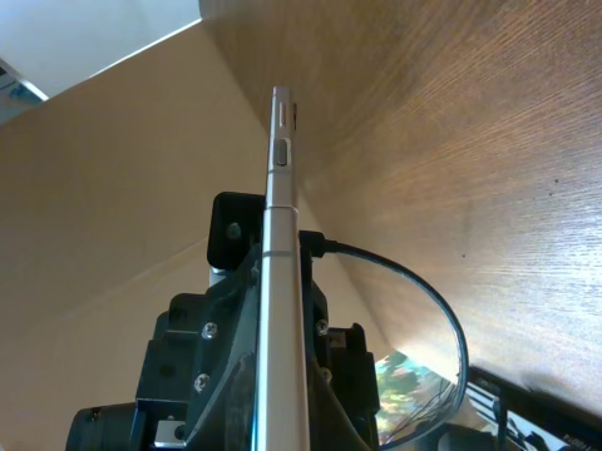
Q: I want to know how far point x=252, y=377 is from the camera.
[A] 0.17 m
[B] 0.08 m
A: [B] 0.08 m
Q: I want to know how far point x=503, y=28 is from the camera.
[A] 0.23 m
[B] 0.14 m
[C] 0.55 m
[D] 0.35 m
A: [A] 0.23 m
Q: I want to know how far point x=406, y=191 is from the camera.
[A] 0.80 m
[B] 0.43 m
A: [B] 0.43 m
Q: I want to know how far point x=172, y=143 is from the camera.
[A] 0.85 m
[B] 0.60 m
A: [A] 0.85 m
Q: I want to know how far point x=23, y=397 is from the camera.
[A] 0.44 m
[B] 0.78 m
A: [B] 0.78 m
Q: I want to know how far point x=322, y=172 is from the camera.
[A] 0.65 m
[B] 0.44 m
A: [A] 0.65 m
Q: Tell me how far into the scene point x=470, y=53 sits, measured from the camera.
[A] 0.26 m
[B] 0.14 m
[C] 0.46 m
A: [A] 0.26 m
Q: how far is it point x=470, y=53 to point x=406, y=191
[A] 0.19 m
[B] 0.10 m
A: [A] 0.19 m
